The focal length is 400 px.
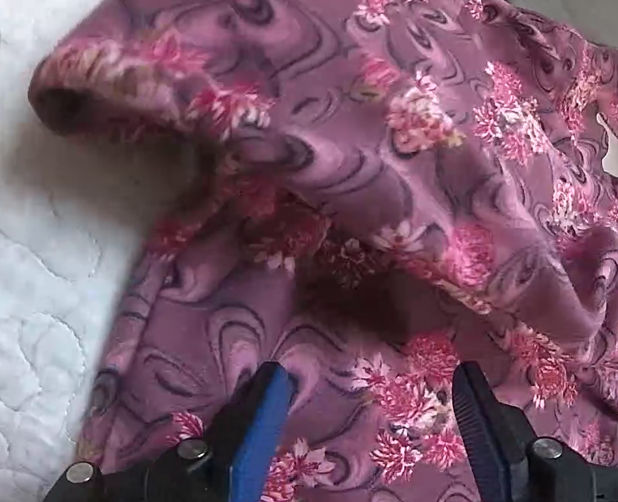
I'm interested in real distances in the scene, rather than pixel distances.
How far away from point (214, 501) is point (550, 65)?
0.286 m

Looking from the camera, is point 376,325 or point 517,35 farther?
point 517,35

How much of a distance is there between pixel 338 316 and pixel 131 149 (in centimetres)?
9.9

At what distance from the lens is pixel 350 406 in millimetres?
137

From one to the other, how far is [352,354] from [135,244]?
8.8 centimetres

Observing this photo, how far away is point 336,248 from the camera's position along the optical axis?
14.5cm

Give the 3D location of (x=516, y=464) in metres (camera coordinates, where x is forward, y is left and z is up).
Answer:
(0.065, -0.041, -0.044)

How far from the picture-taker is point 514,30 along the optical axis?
0.664ft

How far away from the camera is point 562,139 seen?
0.213m

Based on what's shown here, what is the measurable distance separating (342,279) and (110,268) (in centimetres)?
8.5

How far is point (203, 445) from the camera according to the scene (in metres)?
0.077

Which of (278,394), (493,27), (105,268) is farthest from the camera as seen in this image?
(493,27)

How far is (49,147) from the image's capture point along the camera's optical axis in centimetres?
12.1

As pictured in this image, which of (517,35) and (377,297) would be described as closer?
(377,297)

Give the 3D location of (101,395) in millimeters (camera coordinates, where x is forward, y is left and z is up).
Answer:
(114, 71, -46)

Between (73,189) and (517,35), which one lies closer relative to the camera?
(73,189)

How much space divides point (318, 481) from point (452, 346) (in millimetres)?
76

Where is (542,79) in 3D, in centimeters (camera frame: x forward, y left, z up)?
(21.5, -14.8, 11.7)

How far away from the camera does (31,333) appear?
0.386ft

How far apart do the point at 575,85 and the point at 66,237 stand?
30.2 centimetres

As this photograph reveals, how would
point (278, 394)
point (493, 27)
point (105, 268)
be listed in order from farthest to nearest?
point (493, 27), point (105, 268), point (278, 394)

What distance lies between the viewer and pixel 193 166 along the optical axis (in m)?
0.144

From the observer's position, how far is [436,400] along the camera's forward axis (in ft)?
0.481
